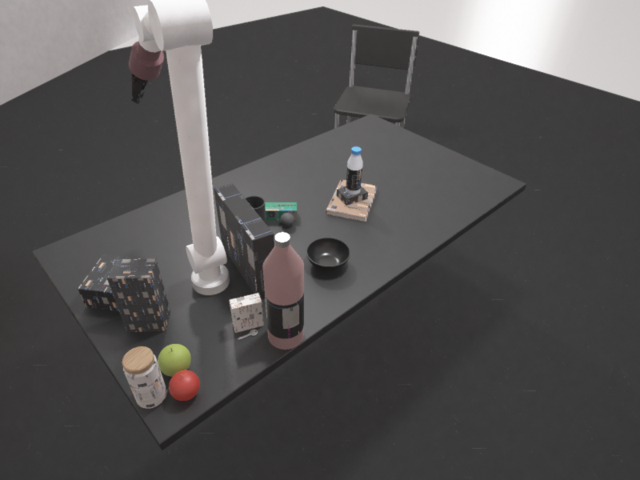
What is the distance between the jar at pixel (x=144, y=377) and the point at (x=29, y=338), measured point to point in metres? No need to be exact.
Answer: 1.5
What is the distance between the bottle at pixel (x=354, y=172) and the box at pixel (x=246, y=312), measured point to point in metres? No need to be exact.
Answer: 0.6
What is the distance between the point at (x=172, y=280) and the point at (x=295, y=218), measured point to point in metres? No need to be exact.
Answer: 0.4
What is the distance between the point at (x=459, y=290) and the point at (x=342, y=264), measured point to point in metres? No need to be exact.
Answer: 1.2
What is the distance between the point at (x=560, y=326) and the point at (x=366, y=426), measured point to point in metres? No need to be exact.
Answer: 1.1
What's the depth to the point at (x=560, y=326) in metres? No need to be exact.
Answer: 2.2
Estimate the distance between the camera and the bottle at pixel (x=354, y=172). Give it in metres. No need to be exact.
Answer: 1.5
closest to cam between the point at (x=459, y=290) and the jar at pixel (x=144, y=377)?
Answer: jar at pixel (x=144, y=377)
